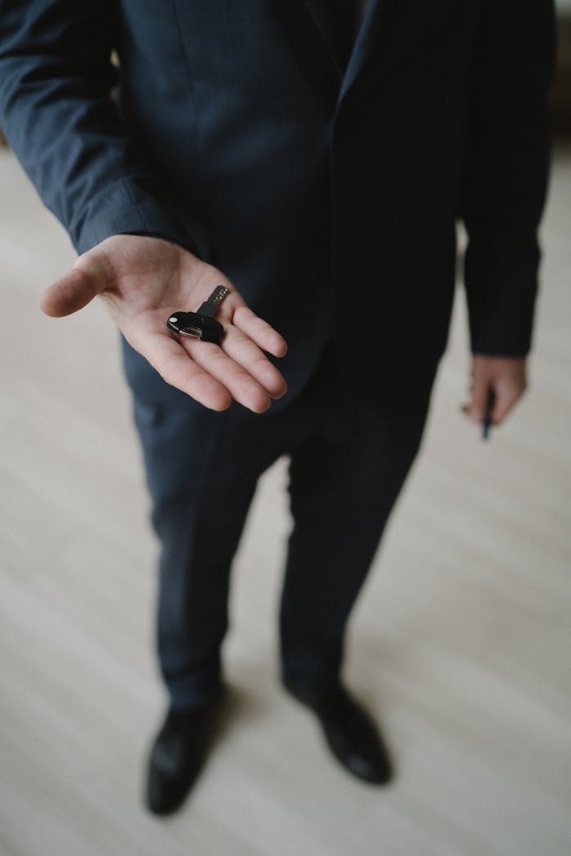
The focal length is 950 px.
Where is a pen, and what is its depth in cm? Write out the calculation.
Position in the image: (488, 414)
Opposite edges: (484, 439), (491, 388)
Apparent size = √((491 − 484)² + (439 − 388)²) = 51 px
True size ≈ 7.3 cm
Depth = focal length × true size / apparent size = 950 × 7.3 / 51 = 136.0 cm
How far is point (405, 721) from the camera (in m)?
1.540
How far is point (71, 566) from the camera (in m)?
1.750
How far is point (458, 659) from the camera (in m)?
1.630
